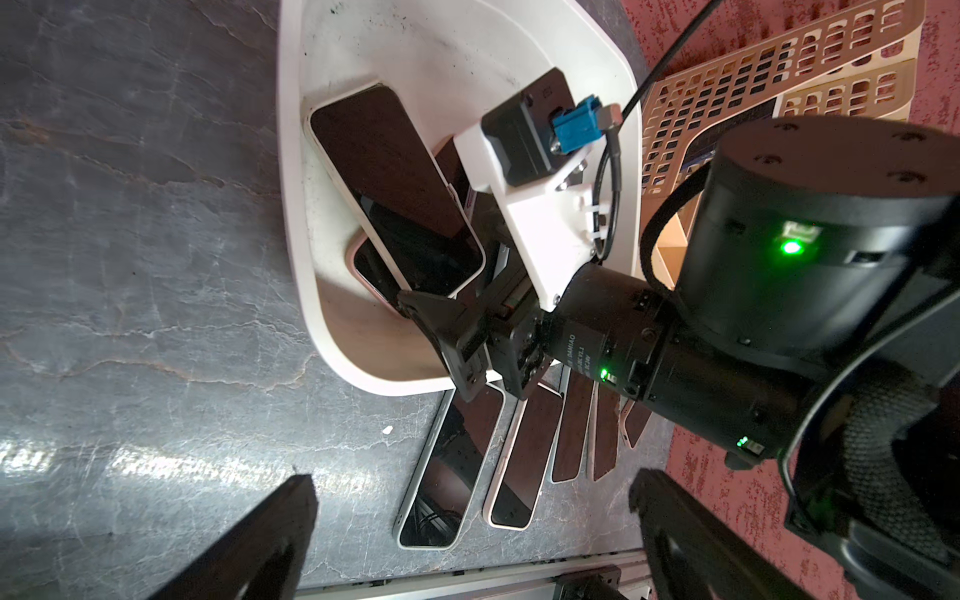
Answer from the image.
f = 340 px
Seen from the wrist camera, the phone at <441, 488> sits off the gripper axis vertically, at two hundred four millimetres down.
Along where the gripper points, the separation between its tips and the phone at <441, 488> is one hundred forty-three millimetres.
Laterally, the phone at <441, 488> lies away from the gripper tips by thirty-three millimetres left.
